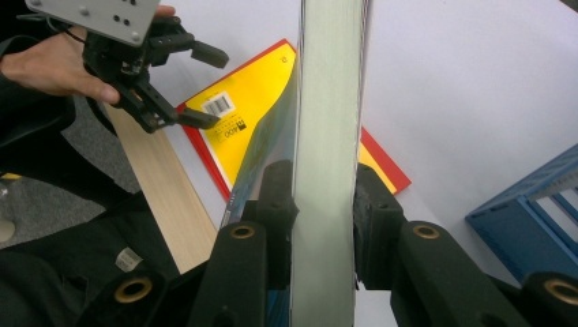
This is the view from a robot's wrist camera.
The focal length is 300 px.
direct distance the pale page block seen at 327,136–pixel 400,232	3 cm.
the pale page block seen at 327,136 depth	9 cm.
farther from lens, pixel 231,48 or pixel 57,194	Pixel 57,194.
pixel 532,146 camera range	31 cm.
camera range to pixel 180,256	35 cm.
